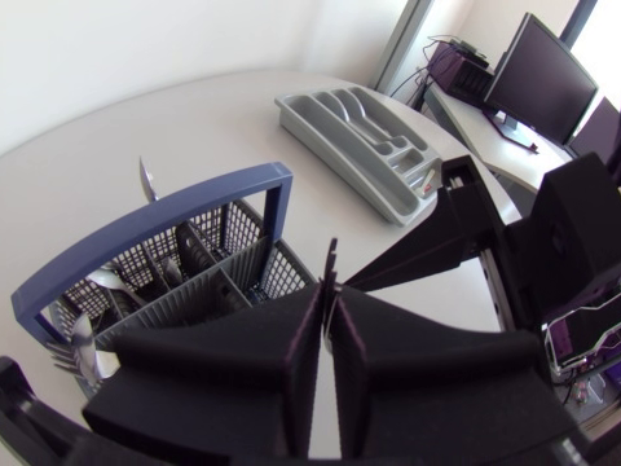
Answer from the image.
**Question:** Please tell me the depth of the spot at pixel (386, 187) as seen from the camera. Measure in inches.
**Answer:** 21.7 in, roughly.

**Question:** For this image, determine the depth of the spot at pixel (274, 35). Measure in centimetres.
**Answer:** That's 69.5 cm.

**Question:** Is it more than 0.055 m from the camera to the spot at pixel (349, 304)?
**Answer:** yes

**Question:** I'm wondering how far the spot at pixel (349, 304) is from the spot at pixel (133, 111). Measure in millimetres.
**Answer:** Roughly 627 mm.

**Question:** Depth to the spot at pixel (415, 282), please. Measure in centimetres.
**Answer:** Close to 44.2 cm.

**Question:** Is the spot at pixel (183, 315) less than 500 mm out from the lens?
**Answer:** yes

